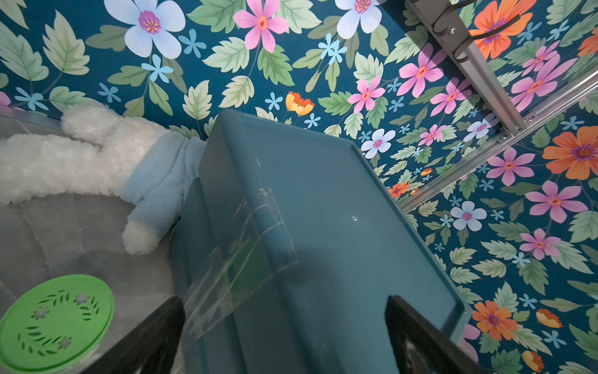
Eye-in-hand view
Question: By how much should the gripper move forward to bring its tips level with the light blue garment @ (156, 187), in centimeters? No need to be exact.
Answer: Still 17 cm.

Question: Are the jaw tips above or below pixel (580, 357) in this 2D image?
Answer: In the 2D image, the jaw tips are above pixel (580, 357).

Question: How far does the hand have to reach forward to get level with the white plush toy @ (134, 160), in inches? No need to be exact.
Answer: That'd be 7 in.

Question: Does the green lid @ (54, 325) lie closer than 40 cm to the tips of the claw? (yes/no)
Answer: yes

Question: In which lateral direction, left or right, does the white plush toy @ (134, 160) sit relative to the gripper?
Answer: Going by the photo, left.

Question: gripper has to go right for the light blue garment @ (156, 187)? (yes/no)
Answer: no

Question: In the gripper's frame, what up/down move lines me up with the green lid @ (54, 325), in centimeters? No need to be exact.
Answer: The TCP, moving up or down in the end effector's frame to center on the green lid @ (54, 325), needs to go 8 cm down.

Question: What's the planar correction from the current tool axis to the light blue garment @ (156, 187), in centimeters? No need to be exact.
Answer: Shift 16 cm to the left and 3 cm down.

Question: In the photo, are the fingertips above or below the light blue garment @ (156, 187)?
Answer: In the photo, the fingertips are below the light blue garment @ (156, 187).

